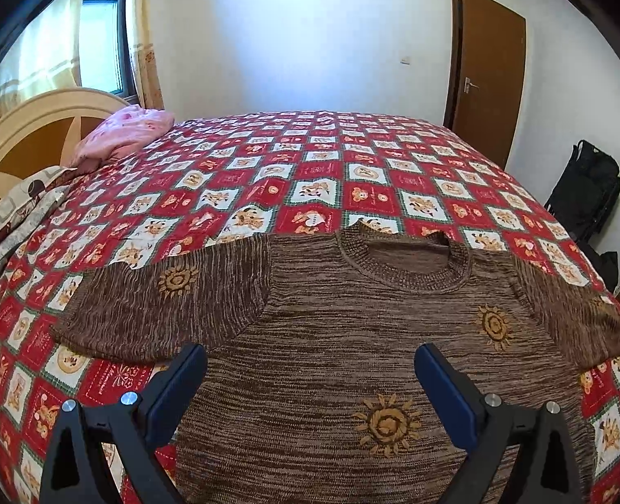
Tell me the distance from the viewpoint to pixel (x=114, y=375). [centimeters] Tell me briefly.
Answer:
In camera coordinates, pixel (x=114, y=375) has a depth of 17.2 cm.
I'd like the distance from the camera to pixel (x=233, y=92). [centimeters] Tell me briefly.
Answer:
The range from the camera to pixel (x=233, y=92) is 176.3 cm.
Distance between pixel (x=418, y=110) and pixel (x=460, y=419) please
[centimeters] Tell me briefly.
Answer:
A straight line from pixel (x=418, y=110) to pixel (x=460, y=419) would be 239.0 cm long.
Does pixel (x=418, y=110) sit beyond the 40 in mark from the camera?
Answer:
yes
